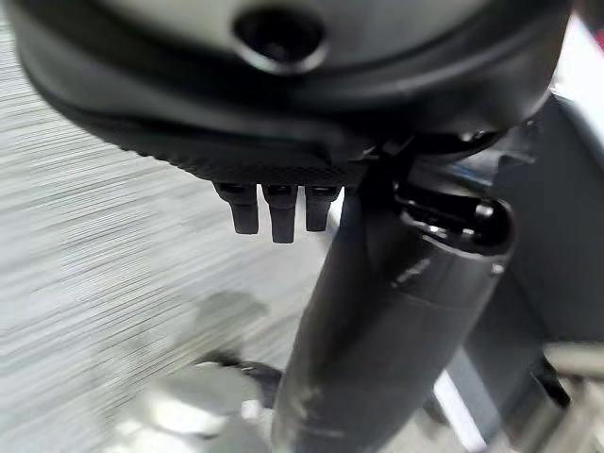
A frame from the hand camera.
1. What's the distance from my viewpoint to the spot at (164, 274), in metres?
That's 0.553 metres.
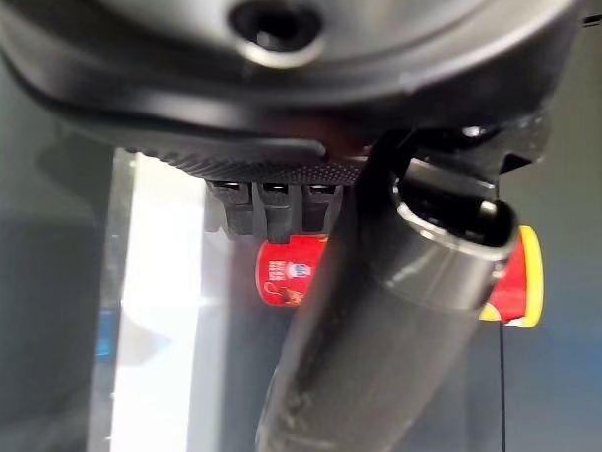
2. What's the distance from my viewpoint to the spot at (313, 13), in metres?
That's 0.044 metres.
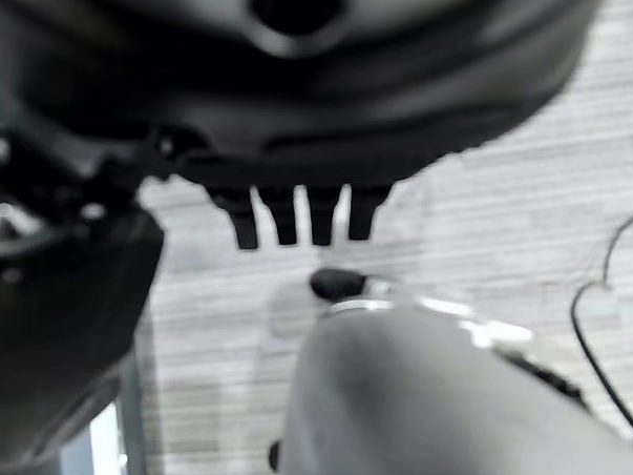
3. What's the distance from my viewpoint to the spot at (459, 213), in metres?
That's 0.599 metres.
